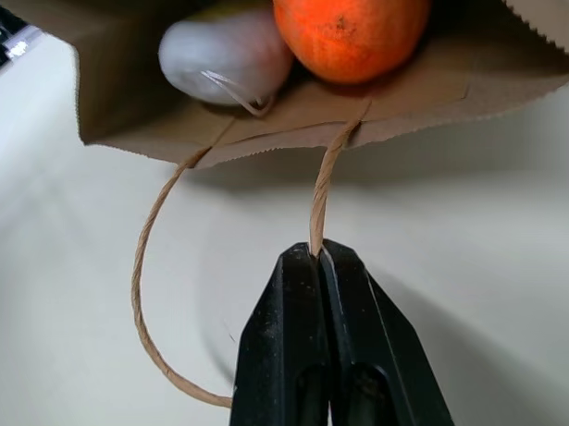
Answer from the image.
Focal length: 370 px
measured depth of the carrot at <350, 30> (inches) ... 5
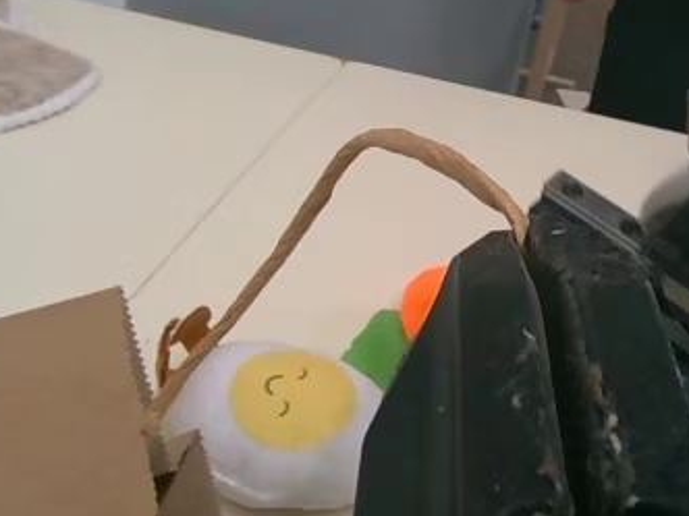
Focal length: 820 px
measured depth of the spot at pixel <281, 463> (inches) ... 12
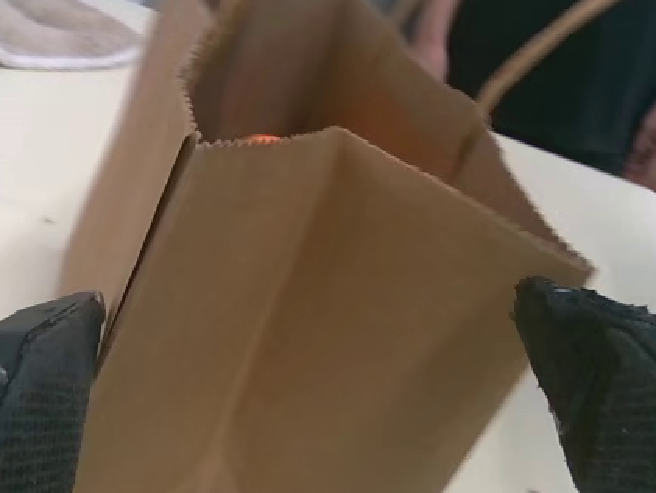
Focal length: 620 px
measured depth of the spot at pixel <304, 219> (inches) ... 6
